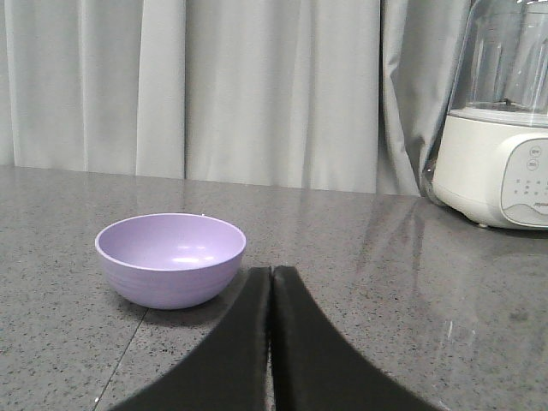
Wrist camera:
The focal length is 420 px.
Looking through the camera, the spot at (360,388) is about 7 centimeters away.
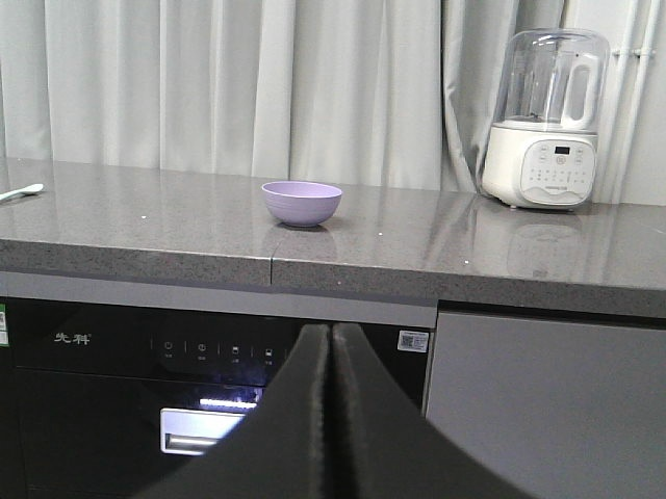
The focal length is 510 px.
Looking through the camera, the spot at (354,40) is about 123 centimeters away.
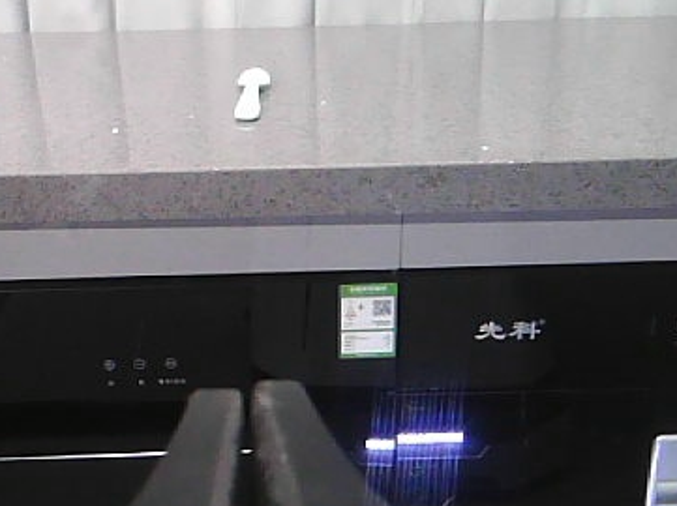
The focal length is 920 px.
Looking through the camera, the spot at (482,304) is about 75 centimeters away.
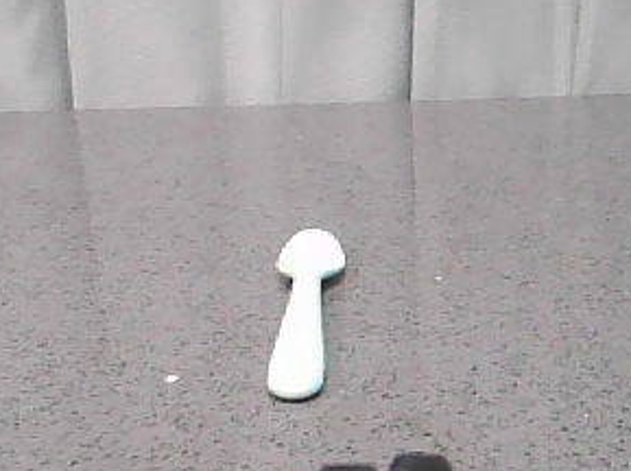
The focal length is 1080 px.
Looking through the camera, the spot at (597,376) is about 42 centimeters away.
